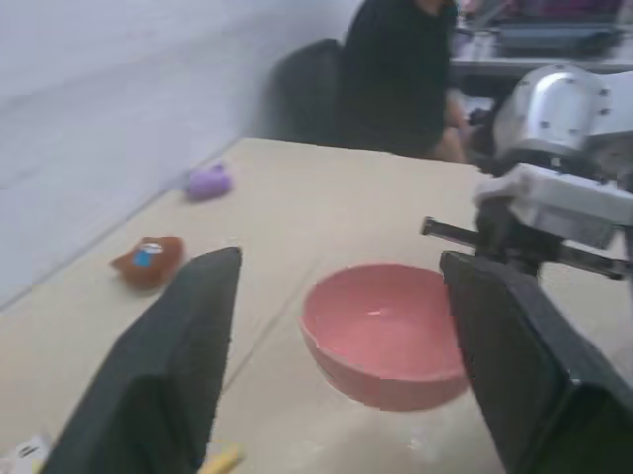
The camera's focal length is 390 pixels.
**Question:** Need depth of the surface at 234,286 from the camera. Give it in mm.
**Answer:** 96 mm.

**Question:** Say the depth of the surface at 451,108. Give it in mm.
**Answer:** 1081 mm.

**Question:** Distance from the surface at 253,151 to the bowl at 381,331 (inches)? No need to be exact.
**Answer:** 28 in.

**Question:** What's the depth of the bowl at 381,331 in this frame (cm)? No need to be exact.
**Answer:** 27 cm.

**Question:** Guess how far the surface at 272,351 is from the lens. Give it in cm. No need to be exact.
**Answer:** 46 cm.

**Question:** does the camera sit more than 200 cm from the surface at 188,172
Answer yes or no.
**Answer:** No.

